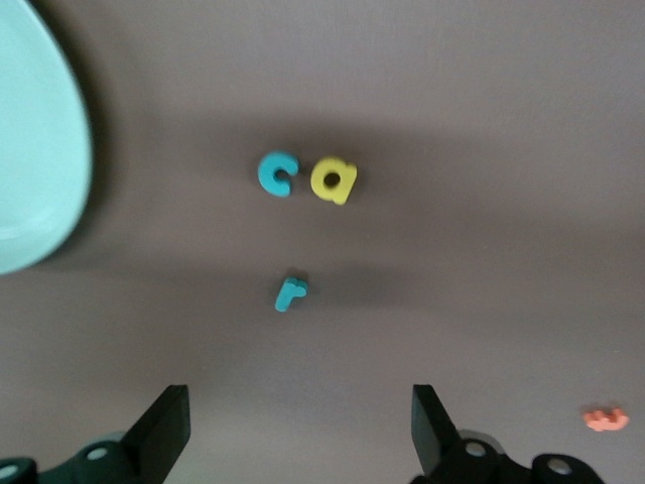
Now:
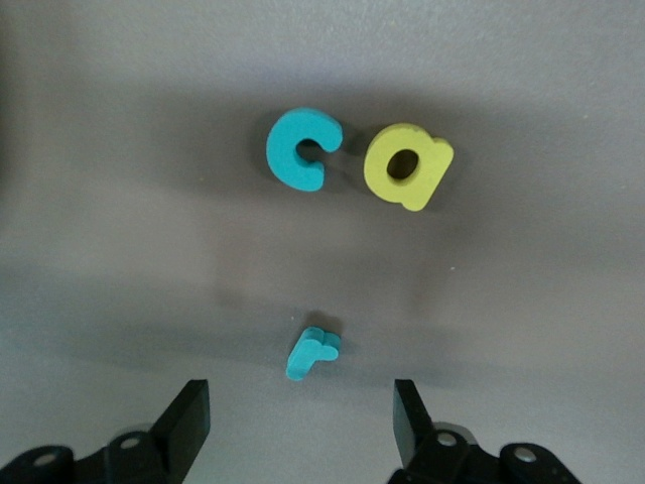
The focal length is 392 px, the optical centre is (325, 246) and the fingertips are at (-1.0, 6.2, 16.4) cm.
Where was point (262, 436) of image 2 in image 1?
[260, 354]
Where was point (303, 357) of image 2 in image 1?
[286, 295]
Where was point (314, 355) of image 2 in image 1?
[292, 293]
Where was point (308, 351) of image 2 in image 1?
[288, 290]
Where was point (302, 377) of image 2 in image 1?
[286, 308]
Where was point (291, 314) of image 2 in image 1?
[276, 269]
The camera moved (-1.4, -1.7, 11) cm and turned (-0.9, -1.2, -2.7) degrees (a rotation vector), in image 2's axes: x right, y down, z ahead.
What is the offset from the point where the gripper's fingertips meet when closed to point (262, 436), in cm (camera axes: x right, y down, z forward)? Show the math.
Same point in image 1: (260, 354)
Lens distortion: small
Without the rotation = (260, 354) rotated by (0.9, 1.2, 2.7) degrees = (264, 344)
Shift in y = 344 − 436 = -92 px
Pixels from centre = 344 − 246 = 98 px
Depth = (focal length × move down − pixels from centre × move ahead) / shift = (392 × (-1.7) − 98 × 11) / (-92) = (-666.4 − 1078) / (-92) = -1744.4 / (-92) = 19.0 cm
Right of the camera = (x − centre x) × depth / focal length = (262 − 325) × 19.0 / 392 = -3.1 cm
Down from the camera = (y − centre y) × depth / focal length = (436 − 246) × 19.0 / 392 = 9.2 cm
From the fingertips = (right, down, depth) − fingertips = (-3.1, 9.2, 19.0) − (-1.0, 6.2, 16.4) = (-2.1, 3.0, 2.6) cm
Would the fingertips close on that exact spot? no
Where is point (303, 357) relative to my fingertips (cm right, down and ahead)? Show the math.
Same point in image 1: (286, 295)
Lens distortion: small
Without the rotation = (286, 295) rotated by (0.9, 1.2, 2.7) degrees = (292, 287)
Shift in y = 287 − 357 = -70 px
Pixels from centre = 287 − 246 = 41 px
Depth = (focal length × move down − pixels from centre × move ahead) / shift = (392 × (-1.7) − 41 × 11) / (-70) = (-666.4 − 451) / (-70) = -1117.4 / (-70) = 16.0 cm
Right of the camera = (x − centre x) × depth / focal length = (303 − 325) × 16.0 / 392 = -0.9 cm
Down from the camera = (y − centre y) × depth / focal length = (357 − 246) × 16.0 / 392 = 4.5 cm
From the fingertips = (right, down, depth) − fingertips = (-0.9, 4.5, 16.0) − (-1.0, 6.2, 16.4) = (0.1, -1.7, -0.4) cm
Would the fingertips close on that exact spot? maybe
